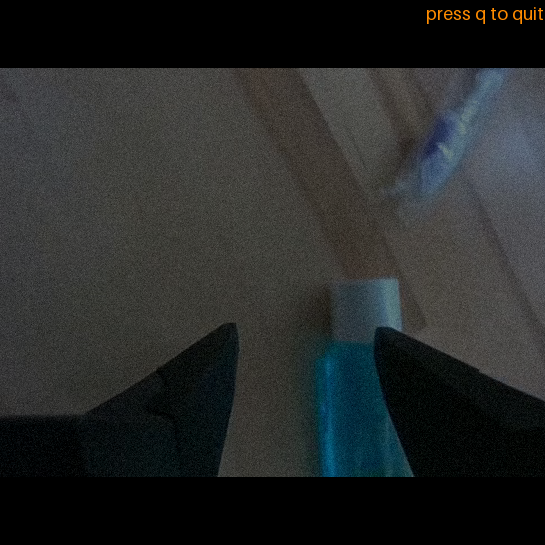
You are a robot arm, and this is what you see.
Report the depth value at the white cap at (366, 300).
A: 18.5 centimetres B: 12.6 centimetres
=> B
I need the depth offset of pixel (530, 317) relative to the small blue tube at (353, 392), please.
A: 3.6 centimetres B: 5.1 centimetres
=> A
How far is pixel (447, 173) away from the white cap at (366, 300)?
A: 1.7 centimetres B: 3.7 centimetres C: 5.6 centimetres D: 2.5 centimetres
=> C
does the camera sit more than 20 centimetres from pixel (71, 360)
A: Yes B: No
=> B
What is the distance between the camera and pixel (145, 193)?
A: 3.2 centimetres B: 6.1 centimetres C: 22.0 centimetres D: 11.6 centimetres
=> D
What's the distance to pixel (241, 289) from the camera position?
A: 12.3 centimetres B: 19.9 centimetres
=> A
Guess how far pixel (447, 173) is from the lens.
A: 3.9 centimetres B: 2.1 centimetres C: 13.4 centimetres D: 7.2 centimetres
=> C
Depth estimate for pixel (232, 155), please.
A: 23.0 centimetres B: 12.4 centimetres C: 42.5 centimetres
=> B
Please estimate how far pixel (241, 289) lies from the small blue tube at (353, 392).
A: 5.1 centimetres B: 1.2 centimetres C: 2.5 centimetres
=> A
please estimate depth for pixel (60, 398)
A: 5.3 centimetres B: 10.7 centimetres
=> B
